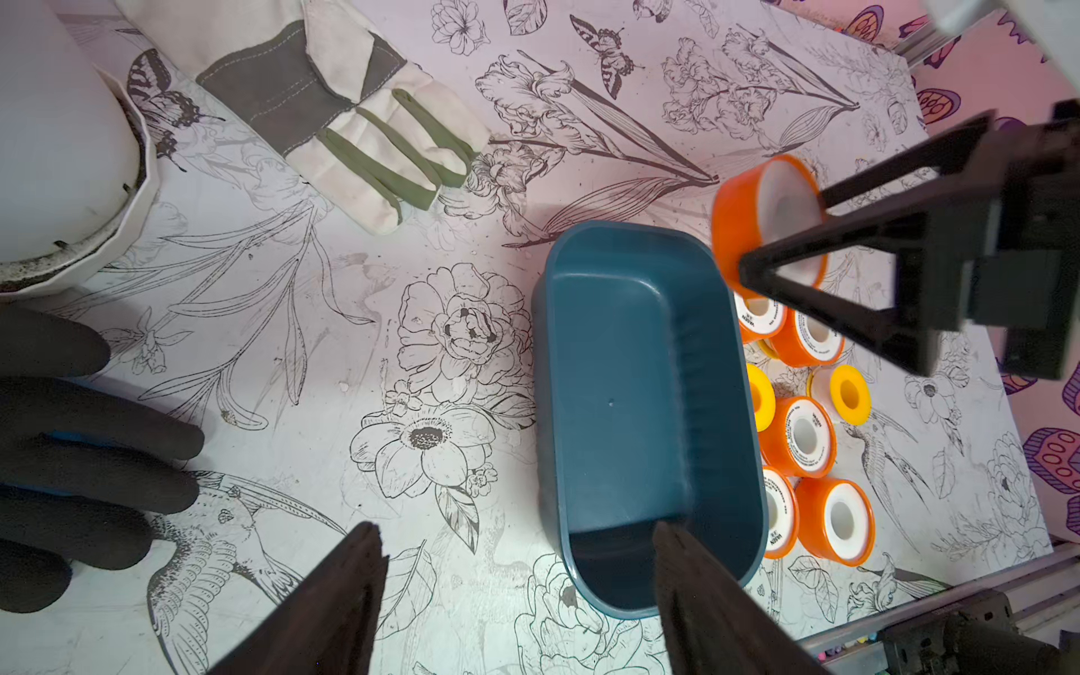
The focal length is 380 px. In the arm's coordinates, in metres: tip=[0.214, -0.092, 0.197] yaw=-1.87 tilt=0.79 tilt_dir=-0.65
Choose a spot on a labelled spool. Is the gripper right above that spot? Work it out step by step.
Labelled spool: at (796, 441)
Where the gripper would land: (434, 477)
Offset right in the image ≈ 0.352 m
Offset up in the image ≈ 0.021 m
Image right, in the arm's axes = (cos(yaw), sin(yaw)) = (cos(-1.87), sin(-1.87)) = (-0.295, -0.956)
Image up, in the arm's axes = (-sin(yaw), cos(yaw)) = (0.956, -0.295)
Move = offset right * image right + offset up * image up = 0.352 * (-0.295, -0.956) + 0.021 * (0.956, -0.295) = (-0.084, -0.343) m
New position = tip + move = (0.214, -0.092) + (-0.084, -0.343) = (0.130, -0.435) m
Length of the move = sqrt((-0.084)^2 + (-0.343)^2) = 0.353 m
Lined up (within 0.02 m)? 0.353 >= 0.02, so no
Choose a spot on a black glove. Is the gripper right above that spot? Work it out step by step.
Black glove: at (114, 481)
Where the gripper would land: (434, 477)
Offset right in the image ≈ -0.170 m
Offset up in the image ≈ 0.004 m
Image right, in the arm's axes = (cos(yaw), sin(yaw)) = (cos(-1.87), sin(-1.87)) = (-0.295, -0.956)
Image up, in the arm's axes = (-sin(yaw), cos(yaw)) = (0.956, -0.295)
Move = offset right * image right + offset up * image up = -0.170 * (-0.295, -0.956) + 0.004 * (0.956, -0.295) = (0.054, 0.161) m
New position = tip + move = (0.214, -0.092) + (0.054, 0.161) = (0.268, 0.069) m
Length of the move = sqrt(0.054^2 + 0.161^2) = 0.170 m
Lined up (within 0.02 m)? 0.170 >= 0.02, so no
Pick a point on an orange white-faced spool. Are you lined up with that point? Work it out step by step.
Orange white-faced spool: at (782, 507)
Where the gripper would land: (434, 477)
Offset right in the image ≈ 0.305 m
Offset up in the image ≈ -0.033 m
Image right, in the arm's axes = (cos(yaw), sin(yaw)) = (cos(-1.87), sin(-1.87)) = (-0.295, -0.956)
Image up, in the arm's axes = (-sin(yaw), cos(yaw)) = (0.956, -0.295)
Move = offset right * image right + offset up * image up = 0.305 * (-0.295, -0.956) + (-0.033) * (0.956, -0.295) = (-0.122, -0.282) m
New position = tip + move = (0.214, -0.092) + (-0.122, -0.282) = (0.092, -0.374) m
Length of the move = sqrt((-0.122)^2 + (-0.282)^2) = 0.307 m
Lined up (within 0.02 m)? 0.307 >= 0.02, so no
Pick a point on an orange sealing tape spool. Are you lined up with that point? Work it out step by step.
Orange sealing tape spool: at (838, 532)
Where the gripper would land: (434, 477)
Offset right in the image ≈ 0.381 m
Offset up in the image ≈ -0.059 m
Image right, in the arm's axes = (cos(yaw), sin(yaw)) = (cos(-1.87), sin(-1.87)) = (-0.295, -0.956)
Image up, in the arm's axes = (-sin(yaw), cos(yaw)) = (0.956, -0.295)
Move = offset right * image right + offset up * image up = 0.381 * (-0.295, -0.956) + (-0.059) * (0.956, -0.295) = (-0.169, -0.347) m
New position = tip + move = (0.214, -0.092) + (-0.169, -0.347) = (0.045, -0.439) m
Length of the move = sqrt((-0.169)^2 + (-0.347)^2) = 0.386 m
Lined up (within 0.02 m)? 0.386 >= 0.02, so no
